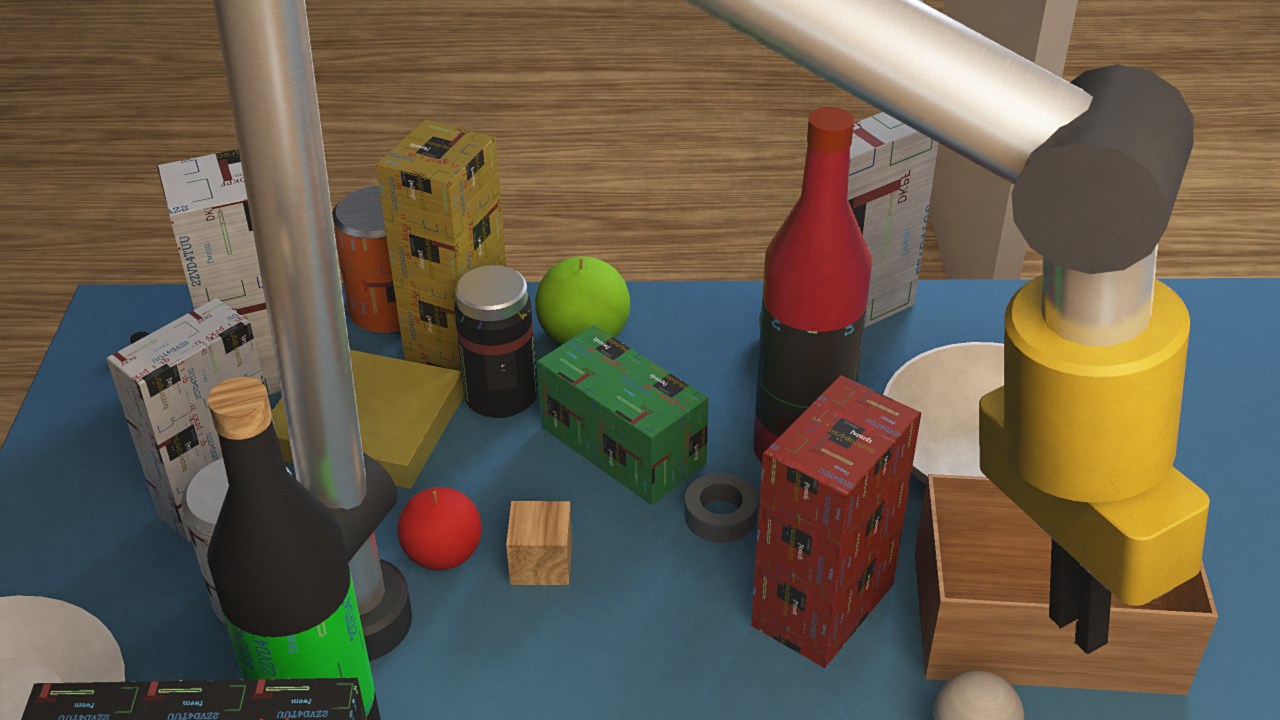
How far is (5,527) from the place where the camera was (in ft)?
3.58

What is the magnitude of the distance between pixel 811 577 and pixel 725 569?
0.409ft

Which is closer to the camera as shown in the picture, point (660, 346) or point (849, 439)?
point (849, 439)

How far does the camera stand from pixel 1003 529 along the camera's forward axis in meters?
1.04

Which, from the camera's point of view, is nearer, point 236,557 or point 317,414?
point 236,557

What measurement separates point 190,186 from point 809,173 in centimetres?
46.8

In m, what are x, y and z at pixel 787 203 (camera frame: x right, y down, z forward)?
(0.275, -0.292, 2.704)

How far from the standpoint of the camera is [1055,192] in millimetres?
529

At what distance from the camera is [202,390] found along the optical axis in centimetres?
102.1

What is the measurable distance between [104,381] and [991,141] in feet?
2.95

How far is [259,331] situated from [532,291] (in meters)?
0.26

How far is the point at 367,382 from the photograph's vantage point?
3.852 ft

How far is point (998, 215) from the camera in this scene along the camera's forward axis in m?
2.15

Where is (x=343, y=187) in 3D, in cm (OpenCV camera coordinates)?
(-56.3, -32.7, 275.3)

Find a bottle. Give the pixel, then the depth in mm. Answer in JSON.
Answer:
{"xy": [812, 286], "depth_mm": 1003}

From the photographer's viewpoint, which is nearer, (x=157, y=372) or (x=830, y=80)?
(x=830, y=80)

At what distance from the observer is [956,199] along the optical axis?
2441 mm

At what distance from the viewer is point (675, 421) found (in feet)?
3.52

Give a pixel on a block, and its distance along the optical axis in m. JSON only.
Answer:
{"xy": [539, 543], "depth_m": 1.020}
